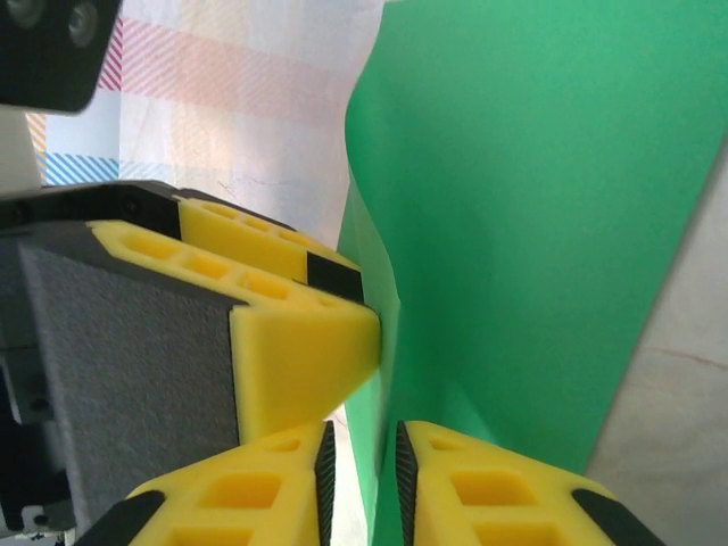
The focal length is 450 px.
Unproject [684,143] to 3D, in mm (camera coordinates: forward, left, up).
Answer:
(69, -51, 20)

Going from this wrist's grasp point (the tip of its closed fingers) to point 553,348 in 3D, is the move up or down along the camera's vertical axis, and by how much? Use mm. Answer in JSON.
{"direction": "up", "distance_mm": 20}

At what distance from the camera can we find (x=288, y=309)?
83 mm

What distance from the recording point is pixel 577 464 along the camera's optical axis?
0.279 feet

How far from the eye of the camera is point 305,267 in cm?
13.0

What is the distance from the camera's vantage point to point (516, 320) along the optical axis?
95mm

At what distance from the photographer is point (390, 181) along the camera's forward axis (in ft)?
0.415

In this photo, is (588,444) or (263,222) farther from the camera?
(263,222)

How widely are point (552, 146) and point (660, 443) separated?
5.6 cm

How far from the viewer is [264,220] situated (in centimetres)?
14.9

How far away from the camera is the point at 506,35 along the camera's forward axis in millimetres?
94

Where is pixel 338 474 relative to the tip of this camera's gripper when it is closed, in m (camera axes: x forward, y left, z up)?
(0.063, 0.009, -0.035)

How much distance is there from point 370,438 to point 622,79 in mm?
103

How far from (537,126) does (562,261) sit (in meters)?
0.028

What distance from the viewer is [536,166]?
9.0 centimetres

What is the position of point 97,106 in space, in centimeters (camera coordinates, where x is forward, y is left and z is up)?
(56.3, 33.2, 21.4)

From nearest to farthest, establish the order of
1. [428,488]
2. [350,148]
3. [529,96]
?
[428,488], [529,96], [350,148]

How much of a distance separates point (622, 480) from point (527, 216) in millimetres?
52

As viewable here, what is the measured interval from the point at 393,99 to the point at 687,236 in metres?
0.082

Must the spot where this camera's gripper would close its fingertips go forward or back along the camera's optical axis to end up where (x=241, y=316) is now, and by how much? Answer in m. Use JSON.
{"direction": "back", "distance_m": 0.017}

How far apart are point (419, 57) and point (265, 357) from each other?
0.284 ft

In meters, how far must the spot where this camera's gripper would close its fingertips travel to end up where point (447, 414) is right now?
0.028

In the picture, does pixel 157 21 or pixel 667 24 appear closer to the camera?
pixel 667 24

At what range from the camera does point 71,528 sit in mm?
91

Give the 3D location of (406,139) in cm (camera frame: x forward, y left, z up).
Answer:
(12.1, -1.3, 3.7)

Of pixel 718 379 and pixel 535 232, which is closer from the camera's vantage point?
pixel 718 379

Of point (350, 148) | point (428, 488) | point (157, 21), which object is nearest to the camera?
point (428, 488)
